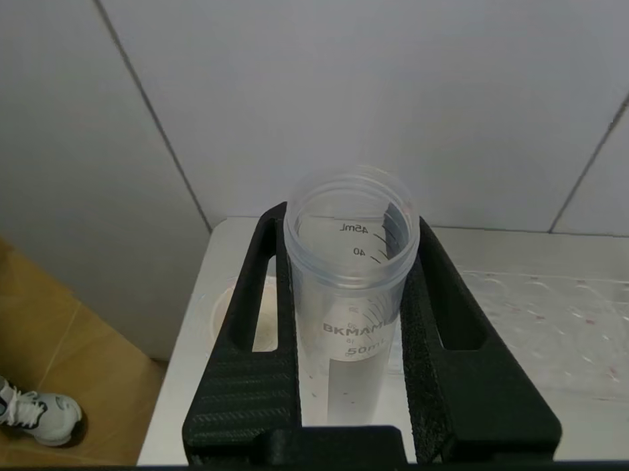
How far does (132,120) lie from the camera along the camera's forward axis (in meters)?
0.437

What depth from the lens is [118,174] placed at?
528 mm

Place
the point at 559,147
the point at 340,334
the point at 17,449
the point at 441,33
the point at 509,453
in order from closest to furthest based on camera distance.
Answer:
the point at 509,453, the point at 340,334, the point at 441,33, the point at 559,147, the point at 17,449

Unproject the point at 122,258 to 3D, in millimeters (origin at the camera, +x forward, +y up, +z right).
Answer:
(736, -39, -329)

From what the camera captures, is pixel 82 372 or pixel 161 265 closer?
pixel 161 265

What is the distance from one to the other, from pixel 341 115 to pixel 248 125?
0.303 ft

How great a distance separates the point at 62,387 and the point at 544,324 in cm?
132.3

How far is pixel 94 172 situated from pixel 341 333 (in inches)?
20.30

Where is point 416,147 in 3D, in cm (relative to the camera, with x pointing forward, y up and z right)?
(40.2, 8.2, 9.4)

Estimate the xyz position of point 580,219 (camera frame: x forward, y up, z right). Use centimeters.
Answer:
(45.3, 1.7, 27.8)

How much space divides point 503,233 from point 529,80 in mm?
197

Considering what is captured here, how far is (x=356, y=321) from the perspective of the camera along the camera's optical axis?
4.30 inches

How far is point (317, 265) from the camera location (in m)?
0.098

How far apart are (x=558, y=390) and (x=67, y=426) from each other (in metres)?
1.196

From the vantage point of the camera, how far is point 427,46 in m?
0.314

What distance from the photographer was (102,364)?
4.177ft

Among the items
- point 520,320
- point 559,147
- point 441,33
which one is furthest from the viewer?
point 520,320

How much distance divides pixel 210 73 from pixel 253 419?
351mm

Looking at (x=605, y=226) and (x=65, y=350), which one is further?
(x=65, y=350)

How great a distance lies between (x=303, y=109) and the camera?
1.262 feet

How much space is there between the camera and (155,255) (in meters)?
0.700

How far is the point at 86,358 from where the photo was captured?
129.1 cm

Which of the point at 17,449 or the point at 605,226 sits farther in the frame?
the point at 17,449
